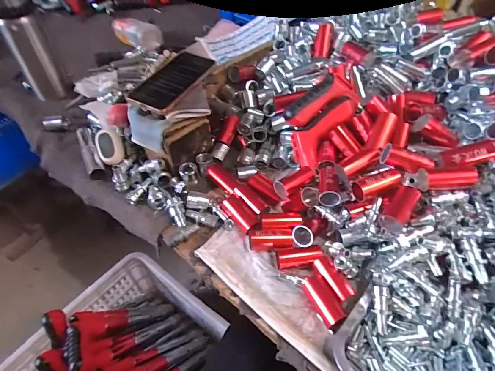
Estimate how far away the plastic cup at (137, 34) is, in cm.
82.6
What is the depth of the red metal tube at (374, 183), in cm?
41.5
